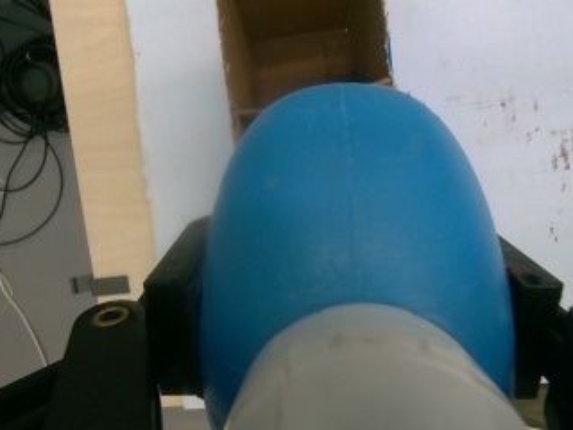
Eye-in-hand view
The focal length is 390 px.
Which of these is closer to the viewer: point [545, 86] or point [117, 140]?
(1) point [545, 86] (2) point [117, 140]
1
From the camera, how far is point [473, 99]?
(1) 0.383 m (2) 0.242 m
1
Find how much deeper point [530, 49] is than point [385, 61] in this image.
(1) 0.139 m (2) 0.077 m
1
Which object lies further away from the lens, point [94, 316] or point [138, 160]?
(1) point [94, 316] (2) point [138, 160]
2
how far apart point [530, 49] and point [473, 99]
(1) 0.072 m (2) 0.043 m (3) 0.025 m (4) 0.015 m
1
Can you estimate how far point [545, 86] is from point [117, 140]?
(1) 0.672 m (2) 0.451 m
2
